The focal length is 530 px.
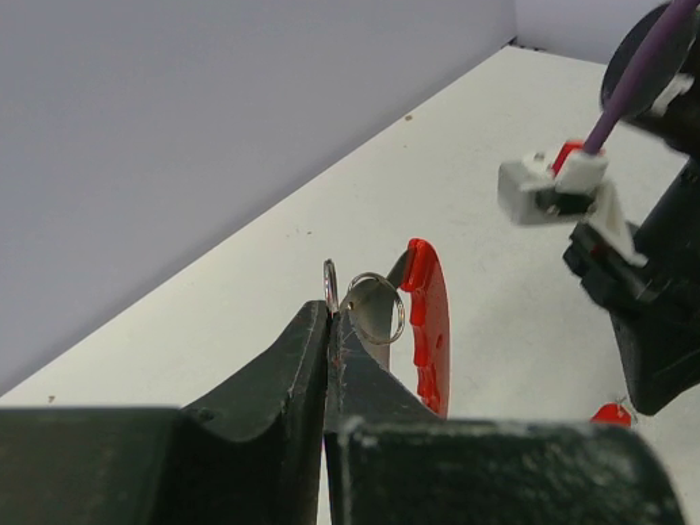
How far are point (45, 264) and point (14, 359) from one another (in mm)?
129

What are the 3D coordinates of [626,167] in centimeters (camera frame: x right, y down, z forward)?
(33.9, -11.7, 64.9)

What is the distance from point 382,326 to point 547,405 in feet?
1.153

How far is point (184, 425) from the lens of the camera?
36 mm

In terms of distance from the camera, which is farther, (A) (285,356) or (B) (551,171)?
(B) (551,171)

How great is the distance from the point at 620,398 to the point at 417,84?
0.594 m

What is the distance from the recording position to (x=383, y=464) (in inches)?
1.25

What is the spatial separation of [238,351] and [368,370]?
524 mm

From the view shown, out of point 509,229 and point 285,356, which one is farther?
point 509,229

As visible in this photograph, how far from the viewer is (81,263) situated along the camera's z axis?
2.094ft

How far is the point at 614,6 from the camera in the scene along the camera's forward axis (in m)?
0.810

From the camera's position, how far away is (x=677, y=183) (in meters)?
0.276

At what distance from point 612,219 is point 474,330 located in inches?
11.17

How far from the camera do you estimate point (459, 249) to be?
623mm

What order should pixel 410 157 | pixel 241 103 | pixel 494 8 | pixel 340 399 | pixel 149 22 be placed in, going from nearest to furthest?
pixel 340 399 → pixel 149 22 → pixel 241 103 → pixel 410 157 → pixel 494 8

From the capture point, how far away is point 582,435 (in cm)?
3.3

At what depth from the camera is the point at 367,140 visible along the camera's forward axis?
84.8 centimetres

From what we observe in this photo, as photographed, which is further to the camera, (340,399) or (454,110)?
(454,110)

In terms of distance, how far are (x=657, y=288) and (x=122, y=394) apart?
0.542 m

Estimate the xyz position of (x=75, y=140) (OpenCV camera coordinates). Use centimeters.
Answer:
(-29.9, -13.4, 57.3)

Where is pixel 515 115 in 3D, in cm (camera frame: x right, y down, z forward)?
(24.4, -21.7, 78.3)

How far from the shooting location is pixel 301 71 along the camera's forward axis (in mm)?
717

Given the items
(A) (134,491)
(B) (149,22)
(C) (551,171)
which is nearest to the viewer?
(A) (134,491)
